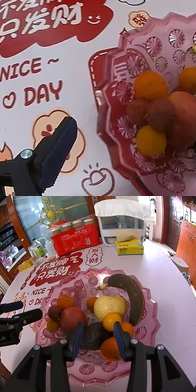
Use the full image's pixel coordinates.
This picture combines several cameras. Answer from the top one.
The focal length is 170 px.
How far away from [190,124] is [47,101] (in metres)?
0.205

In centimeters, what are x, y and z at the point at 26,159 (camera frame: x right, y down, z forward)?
(-3.7, 3.2, 7.9)

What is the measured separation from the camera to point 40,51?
11.99 inches

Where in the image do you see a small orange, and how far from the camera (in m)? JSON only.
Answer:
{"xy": [150, 140], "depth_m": 0.166}

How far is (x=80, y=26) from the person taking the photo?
1.036 feet

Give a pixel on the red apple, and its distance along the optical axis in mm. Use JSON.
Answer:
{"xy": [188, 108], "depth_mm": 169}

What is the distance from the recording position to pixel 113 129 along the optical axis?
17.2 cm

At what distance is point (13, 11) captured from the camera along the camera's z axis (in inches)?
14.50

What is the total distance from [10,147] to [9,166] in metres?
0.199

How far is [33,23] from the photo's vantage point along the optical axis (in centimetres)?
33.8

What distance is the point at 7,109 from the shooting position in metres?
0.267

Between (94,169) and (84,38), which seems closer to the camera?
(94,169)

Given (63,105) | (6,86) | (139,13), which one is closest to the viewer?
(63,105)

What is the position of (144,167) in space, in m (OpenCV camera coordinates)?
(0.045, 0.074, 0.165)

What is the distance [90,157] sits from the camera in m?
0.226

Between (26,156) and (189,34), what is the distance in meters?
0.263

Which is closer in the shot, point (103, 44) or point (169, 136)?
point (169, 136)

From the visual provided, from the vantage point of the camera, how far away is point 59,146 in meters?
0.094

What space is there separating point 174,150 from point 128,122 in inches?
3.19
